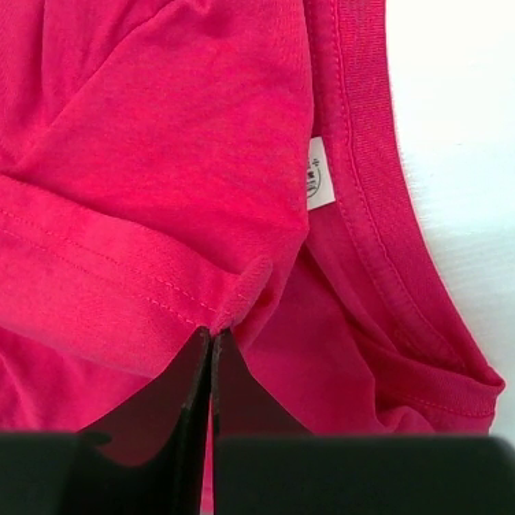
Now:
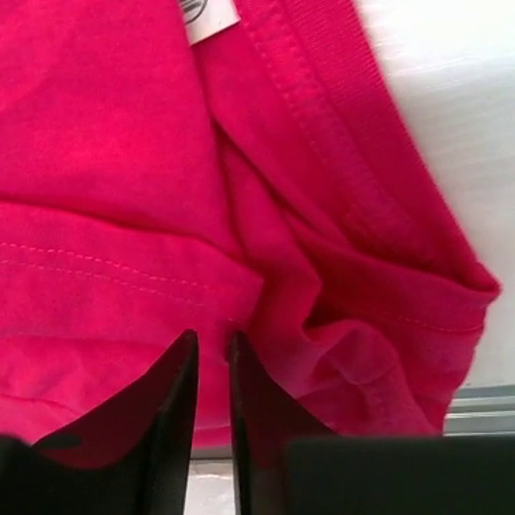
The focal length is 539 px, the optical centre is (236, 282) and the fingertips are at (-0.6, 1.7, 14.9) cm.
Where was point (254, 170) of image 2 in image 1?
[339, 303]
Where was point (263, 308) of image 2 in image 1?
[339, 392]
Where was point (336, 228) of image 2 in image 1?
[390, 340]
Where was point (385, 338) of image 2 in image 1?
[426, 420]
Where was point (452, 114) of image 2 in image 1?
[464, 261]
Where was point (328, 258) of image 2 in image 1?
[384, 360]
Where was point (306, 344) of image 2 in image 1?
[379, 427]
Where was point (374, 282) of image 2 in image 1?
[417, 376]
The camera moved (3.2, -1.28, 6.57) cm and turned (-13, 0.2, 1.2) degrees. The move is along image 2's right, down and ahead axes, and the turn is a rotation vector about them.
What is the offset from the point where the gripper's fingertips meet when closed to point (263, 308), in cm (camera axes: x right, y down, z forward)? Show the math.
Same point in image 1: (339, 392)
Lens distortion: small
Without the rotation = (339, 392) rotated by (13, -0.2, -1.2) degrees = (336, 266)
Parallax in x = 336 − 263 = 73 px
Pixels from centre = 336 − 236 = 100 px
Depth = (focal length × move right − pixels from centre × move ahead) / parallax = (539 × 3.2 − 100 × 6.57) / 73 = (1724.8 − 657) / 73 = 1067.8 / 73 = 14.6 cm
Right of the camera = (x − centre x) × depth / focal length = (263 − 236) × 14.6 / 539 = 0.7 cm
Down from the camera = (y − centre y) × depth / focal length = (308 − 282) × 14.6 / 539 = 0.7 cm
Offset = (right, down, depth) − fingertips = (0.7, 0.7, 14.6) − (-0.6, 1.7, 14.9) = (1.3, -1.0, -0.3) cm
Between the fingers? yes
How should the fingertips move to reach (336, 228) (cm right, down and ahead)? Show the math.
Same point in image 1: (390, 340)
Lens distortion: small
Without the rotation = (390, 340) rotated by (13, -0.2, -1.2) degrees = (388, 214)
Parallax in x = 388 − 336 = 52 px
Pixels from centre = 388 − 236 = 152 px
Depth = (focal length × move right − pixels from centre × move ahead) / parallax = (539 × 3.2 − 152 × 6.57) / 52 = (1724.8 − 998.64) / 52 = 726.16 / 52 = 14.0 cm
Right of the camera = (x − centre x) × depth / focal length = (336 − 236) × 14.0 / 539 = 2.6 cm
Down from the camera = (y − centre y) × depth / focal length = (228 − 282) × 14.0 / 539 = -1.4 cm
Offset = (right, down, depth) − fingertips = (2.6, -1.4, 14.0) − (-0.6, 1.7, 14.9) = (3.2, -3.1, -0.9) cm
Between the fingers? no
